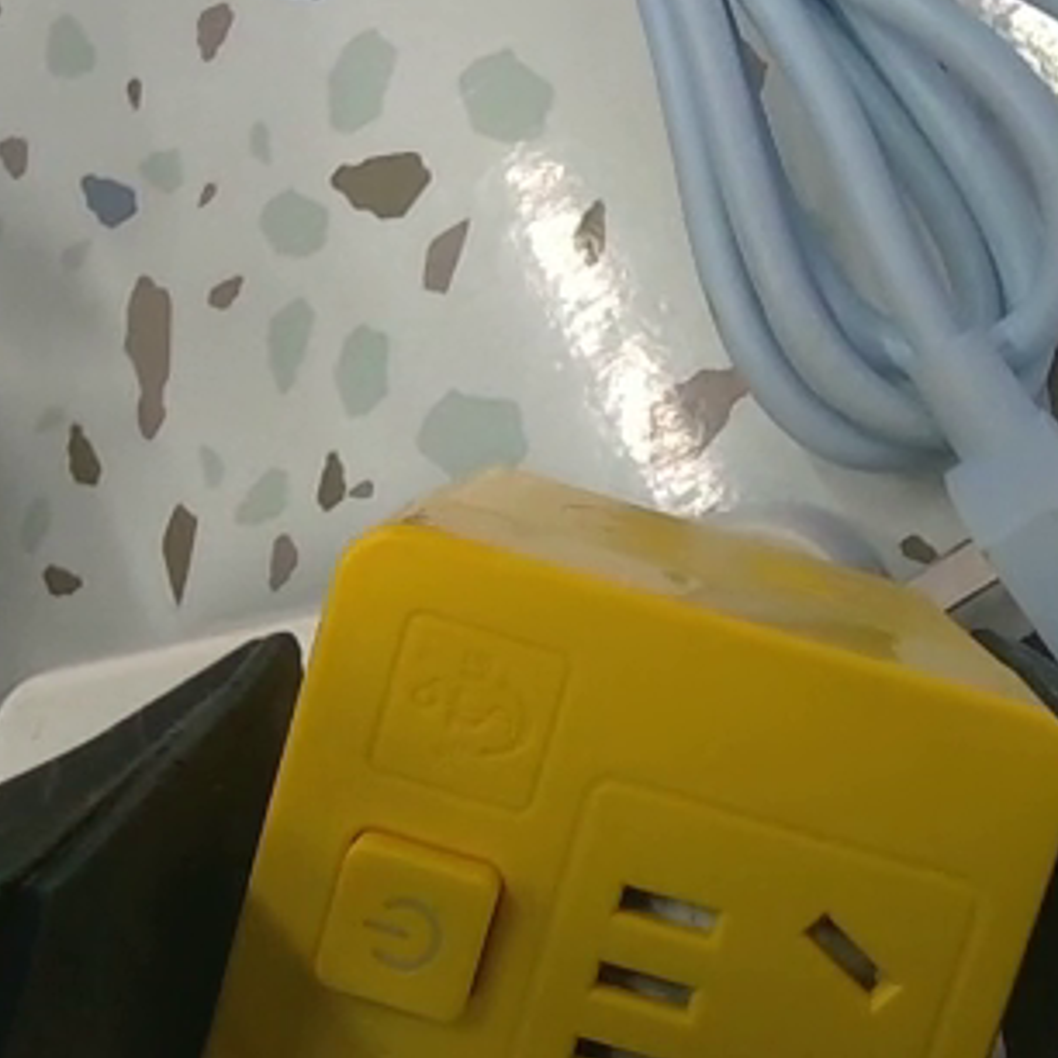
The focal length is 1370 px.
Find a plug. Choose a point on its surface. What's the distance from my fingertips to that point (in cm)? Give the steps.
Where the fingertips would meet: at (626, 669), depth ≈ 14.9 cm
Plug: at (662, 838), depth ≈ 10.0 cm
Forward = object depth - fingertip depth = 10.0 - 14.9 = -4.9 cm
Right of the fingertips ≈ 0.3 cm
Down from the fingertips ≈ 0.7 cm
Distance = √(forward² + right² + down²) = √((-4.9)² + 0.3² + 0.7²) = 5.0 cm
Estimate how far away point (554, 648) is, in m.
0.100
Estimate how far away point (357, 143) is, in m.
0.245
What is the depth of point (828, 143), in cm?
18.0
